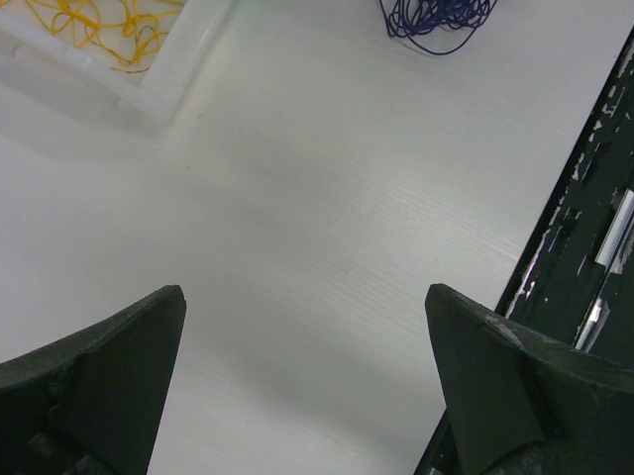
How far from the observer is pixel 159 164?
13.12 inches

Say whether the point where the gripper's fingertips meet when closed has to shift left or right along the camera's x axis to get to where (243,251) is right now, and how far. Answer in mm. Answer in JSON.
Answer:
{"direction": "left", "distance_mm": 53}

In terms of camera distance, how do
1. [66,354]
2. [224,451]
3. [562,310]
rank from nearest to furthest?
[66,354]
[224,451]
[562,310]

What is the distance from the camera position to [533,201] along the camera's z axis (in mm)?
355

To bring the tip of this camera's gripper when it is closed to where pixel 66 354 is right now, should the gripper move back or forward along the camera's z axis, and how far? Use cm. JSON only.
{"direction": "back", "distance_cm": 6.3}

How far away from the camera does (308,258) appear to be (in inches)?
13.22

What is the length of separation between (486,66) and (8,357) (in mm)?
443

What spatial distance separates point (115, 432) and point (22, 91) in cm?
33.9

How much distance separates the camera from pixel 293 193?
1.113 ft

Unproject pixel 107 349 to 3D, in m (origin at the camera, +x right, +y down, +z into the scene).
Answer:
(-0.046, 0.025, 0.092)

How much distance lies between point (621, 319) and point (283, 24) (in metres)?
0.366

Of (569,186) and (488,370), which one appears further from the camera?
(569,186)

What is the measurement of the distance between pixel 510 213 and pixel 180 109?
280 millimetres

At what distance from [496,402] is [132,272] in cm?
29.3

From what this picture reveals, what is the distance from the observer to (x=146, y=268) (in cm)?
32.5

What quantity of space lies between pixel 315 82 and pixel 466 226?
16.9cm

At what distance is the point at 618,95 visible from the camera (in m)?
0.369

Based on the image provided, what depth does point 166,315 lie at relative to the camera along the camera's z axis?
0.425ft

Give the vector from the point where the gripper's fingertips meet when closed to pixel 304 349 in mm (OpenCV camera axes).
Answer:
(-5, 68, 180)

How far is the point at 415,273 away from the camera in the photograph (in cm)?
34.2

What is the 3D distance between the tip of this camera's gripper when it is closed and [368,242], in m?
0.197

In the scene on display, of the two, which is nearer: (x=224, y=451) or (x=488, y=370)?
(x=488, y=370)

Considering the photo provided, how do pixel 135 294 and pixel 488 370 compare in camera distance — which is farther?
pixel 135 294

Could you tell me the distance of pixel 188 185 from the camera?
33.3 centimetres

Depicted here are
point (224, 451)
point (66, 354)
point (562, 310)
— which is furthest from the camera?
point (562, 310)

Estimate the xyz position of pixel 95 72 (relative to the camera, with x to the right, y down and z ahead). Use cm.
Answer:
(-13.9, -10.3, 26.5)

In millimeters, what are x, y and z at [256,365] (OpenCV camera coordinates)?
(-47, 98, 325)
